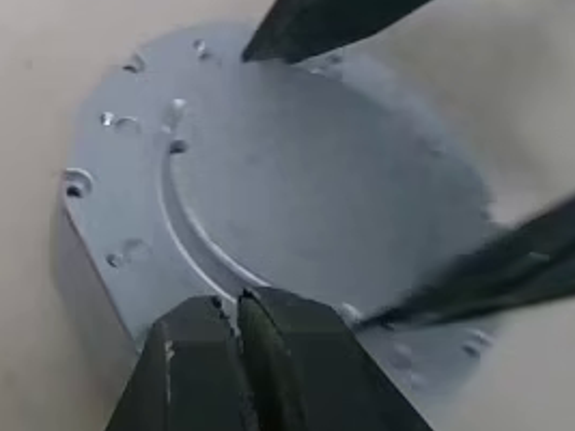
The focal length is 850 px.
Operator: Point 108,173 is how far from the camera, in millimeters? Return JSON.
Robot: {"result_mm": 153}
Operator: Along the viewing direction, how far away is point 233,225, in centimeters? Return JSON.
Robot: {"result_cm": 15.2}
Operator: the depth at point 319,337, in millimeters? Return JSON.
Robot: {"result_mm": 81}
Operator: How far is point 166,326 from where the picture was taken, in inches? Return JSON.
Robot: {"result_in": 3.4}
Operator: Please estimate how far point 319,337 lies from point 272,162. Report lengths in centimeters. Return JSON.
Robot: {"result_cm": 8.4}
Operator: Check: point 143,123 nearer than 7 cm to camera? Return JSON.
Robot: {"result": false}
